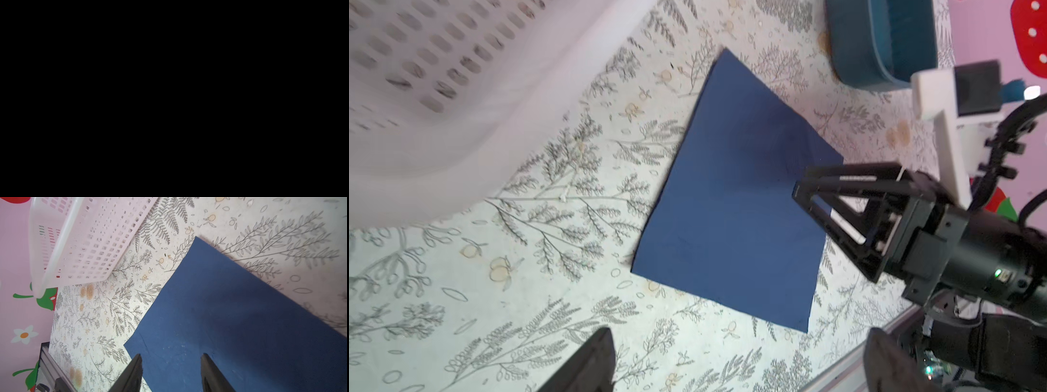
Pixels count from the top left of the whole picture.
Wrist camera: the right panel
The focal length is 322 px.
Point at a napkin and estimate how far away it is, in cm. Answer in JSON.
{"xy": [732, 197], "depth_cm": 29.9}
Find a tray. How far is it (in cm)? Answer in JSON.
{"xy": [843, 8], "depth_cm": 38.7}
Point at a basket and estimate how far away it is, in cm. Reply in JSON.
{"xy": [443, 8], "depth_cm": 18.5}
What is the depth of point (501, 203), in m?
0.199
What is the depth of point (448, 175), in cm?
10.8
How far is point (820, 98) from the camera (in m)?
0.389
